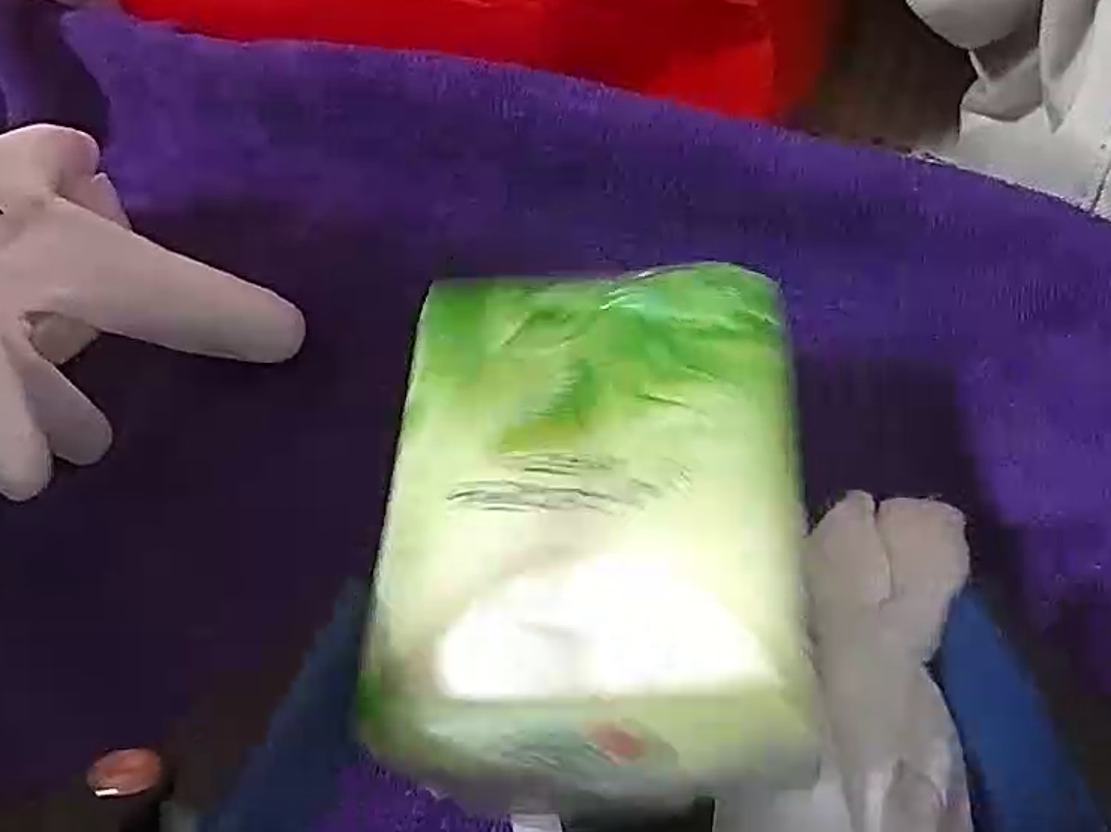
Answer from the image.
1. I'm wondering whether the green tissue pack seen at (589, 561) is less wide than 0.02 m.
no
